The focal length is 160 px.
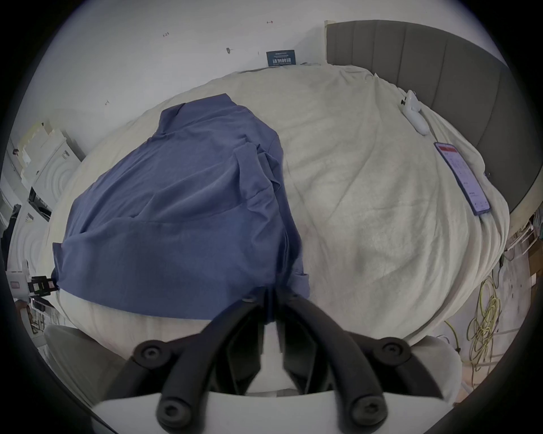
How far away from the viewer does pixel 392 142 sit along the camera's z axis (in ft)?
0.633

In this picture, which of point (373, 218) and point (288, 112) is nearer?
point (373, 218)

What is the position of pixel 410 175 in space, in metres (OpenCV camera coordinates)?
(0.187, -0.056, 0.159)

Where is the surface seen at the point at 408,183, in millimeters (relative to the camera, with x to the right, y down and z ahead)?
(175, -44, 155)

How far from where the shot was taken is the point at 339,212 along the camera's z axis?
153mm

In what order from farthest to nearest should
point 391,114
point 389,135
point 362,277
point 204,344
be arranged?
point 391,114, point 389,135, point 362,277, point 204,344

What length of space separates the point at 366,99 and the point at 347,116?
0.131 meters

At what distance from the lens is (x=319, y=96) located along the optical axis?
284 millimetres

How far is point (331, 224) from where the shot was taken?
14.8cm

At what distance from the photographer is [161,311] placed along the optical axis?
0.456 feet

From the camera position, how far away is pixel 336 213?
15.3 cm

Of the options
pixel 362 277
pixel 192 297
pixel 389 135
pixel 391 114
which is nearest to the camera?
pixel 362 277

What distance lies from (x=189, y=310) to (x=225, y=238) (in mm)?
91

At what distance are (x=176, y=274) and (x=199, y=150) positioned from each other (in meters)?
0.198

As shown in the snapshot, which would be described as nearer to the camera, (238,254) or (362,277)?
(362,277)

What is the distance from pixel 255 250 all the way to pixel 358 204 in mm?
115

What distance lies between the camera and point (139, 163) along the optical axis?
0.831 ft

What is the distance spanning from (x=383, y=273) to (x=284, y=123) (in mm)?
257

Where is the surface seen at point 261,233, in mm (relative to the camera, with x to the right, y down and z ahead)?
(-10, 15, 151)

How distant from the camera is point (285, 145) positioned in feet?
0.699

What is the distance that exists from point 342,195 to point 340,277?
0.086m

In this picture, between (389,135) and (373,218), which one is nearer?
(373,218)

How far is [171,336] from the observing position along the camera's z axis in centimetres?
12.9
